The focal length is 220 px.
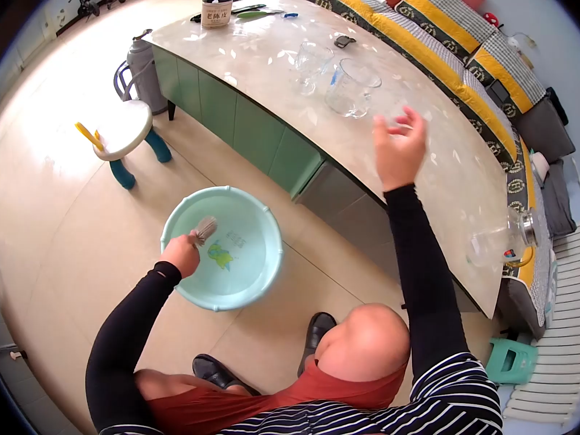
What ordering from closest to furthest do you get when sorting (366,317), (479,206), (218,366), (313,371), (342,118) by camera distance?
1. (366,317)
2. (313,371)
3. (342,118)
4. (479,206)
5. (218,366)

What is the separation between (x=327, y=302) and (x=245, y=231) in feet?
1.163

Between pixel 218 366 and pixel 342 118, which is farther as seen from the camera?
pixel 218 366

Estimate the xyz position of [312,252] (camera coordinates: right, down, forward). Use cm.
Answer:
(7.6, 11.9, 74.9)

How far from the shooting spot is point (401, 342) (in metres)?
0.280

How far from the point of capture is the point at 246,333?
0.649 meters

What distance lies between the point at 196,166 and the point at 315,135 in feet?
1.664

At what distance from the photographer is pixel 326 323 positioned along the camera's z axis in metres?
0.664

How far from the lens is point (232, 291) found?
0.590 m

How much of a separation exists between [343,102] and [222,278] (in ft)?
1.842

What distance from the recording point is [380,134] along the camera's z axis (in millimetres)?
298

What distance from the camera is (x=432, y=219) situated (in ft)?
1.343

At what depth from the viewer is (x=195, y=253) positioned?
17.01 inches

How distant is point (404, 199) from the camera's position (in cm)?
32.2

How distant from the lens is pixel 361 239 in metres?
0.676

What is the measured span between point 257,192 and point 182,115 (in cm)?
45.9

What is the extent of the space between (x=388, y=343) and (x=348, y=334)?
2.90 inches

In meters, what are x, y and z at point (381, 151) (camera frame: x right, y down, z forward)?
(0.130, -0.096, 0.292)

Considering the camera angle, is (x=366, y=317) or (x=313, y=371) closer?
(x=366, y=317)

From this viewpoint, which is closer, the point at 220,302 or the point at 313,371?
the point at 313,371

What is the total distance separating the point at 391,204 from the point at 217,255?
539 mm

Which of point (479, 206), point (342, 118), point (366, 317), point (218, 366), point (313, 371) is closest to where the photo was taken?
point (366, 317)

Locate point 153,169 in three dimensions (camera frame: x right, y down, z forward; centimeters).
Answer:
(-47.6, -17.0, 66.1)
